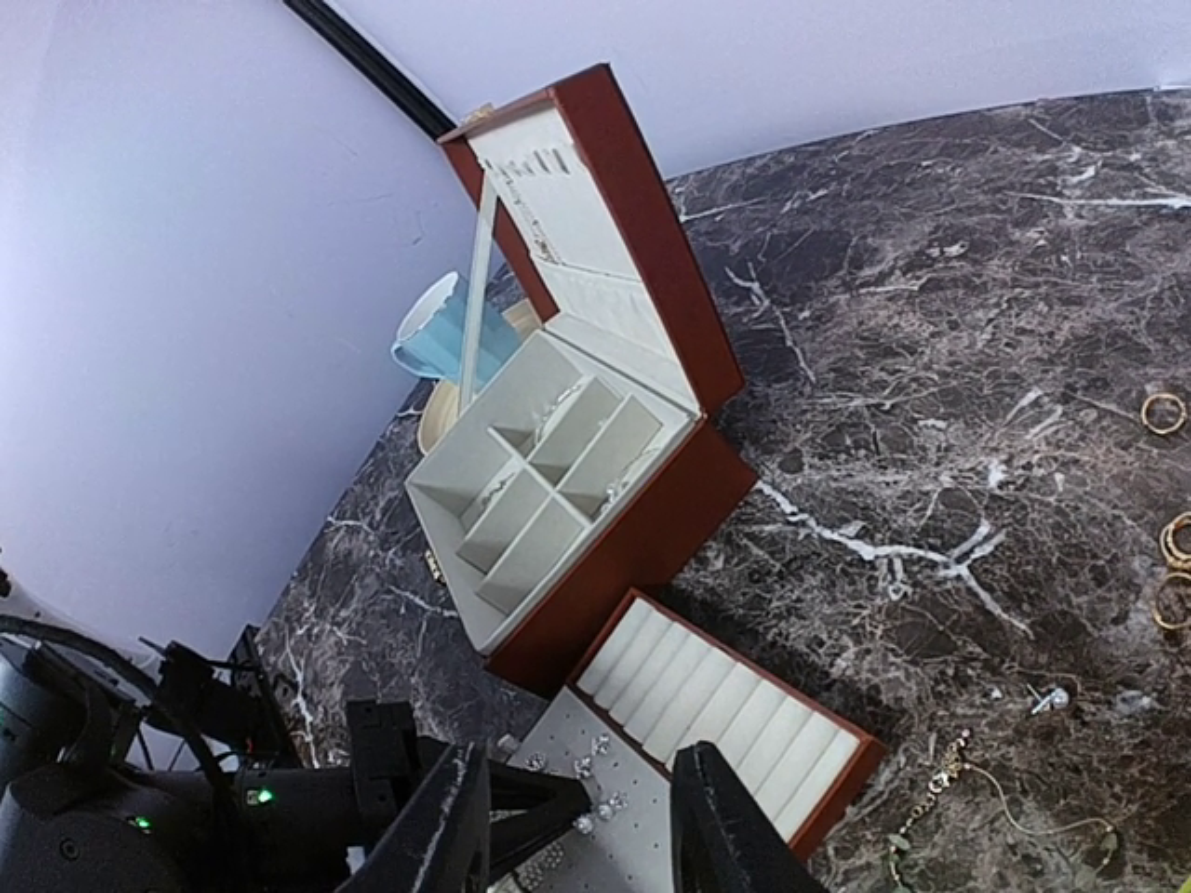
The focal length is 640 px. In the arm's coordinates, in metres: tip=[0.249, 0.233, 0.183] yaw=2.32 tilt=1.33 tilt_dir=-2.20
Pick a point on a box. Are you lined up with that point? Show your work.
Box: pixel (585, 475)
Spot straight below the gripper: (875, 854)
Offset right in the picture ~ -0.112 m
Offset up in the picture ~ 0.249 m
Picture right, in the arm's axes = (cos(yaw), sin(yaw)) = (cos(2.32), sin(2.32)) = (-0.681, 0.732)
Picture up, in the arm's axes = (-sin(yaw), cos(yaw)) = (-0.732, -0.681)
Move = offset right * picture right + offset up * picture up = -0.112 * (-0.681, 0.732) + 0.249 * (-0.732, -0.681) = (-0.106, -0.252) m
Goal = tip + move = (0.249, 0.233) + (-0.106, -0.252) = (0.143, -0.019) m
Length of the move = sqrt((-0.106)**2 + (-0.252)**2) = 0.273 m
Lined up (within 0.02 m)? 0.273 >= 0.02, so no
